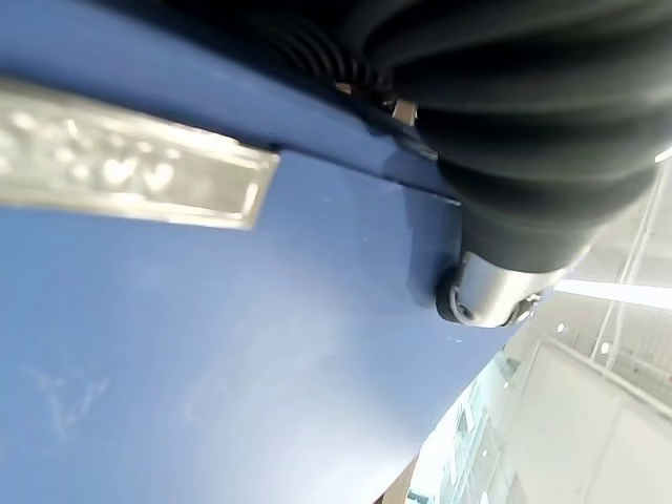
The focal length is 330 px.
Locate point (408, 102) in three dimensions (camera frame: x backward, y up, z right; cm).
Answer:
(-6.5, 3.3, 1.3)

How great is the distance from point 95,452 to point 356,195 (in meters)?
0.100

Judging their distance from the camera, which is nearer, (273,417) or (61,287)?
(61,287)

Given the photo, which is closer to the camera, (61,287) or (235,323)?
(61,287)

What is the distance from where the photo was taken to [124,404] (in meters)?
0.086

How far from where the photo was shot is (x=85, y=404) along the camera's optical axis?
80mm

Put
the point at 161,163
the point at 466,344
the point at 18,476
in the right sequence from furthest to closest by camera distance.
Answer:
1. the point at 466,344
2. the point at 18,476
3. the point at 161,163

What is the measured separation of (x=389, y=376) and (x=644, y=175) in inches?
4.35

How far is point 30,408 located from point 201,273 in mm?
49

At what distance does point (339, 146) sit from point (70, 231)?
2.08 inches

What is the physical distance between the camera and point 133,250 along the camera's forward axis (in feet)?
0.210

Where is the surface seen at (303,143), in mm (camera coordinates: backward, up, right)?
(-68, 26, -8)

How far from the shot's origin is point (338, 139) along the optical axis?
71mm

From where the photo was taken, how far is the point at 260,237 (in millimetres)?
76

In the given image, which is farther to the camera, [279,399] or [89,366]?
[279,399]

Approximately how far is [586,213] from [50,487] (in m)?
0.147

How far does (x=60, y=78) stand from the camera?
0.150ft

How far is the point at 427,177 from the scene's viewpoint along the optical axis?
89mm

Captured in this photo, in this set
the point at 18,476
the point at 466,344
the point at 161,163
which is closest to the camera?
the point at 161,163

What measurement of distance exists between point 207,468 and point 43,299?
0.087 metres

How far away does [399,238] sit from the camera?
0.097 meters

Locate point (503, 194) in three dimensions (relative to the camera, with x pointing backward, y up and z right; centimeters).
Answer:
(-6.7, 1.5, 3.2)

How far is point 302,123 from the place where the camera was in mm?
66
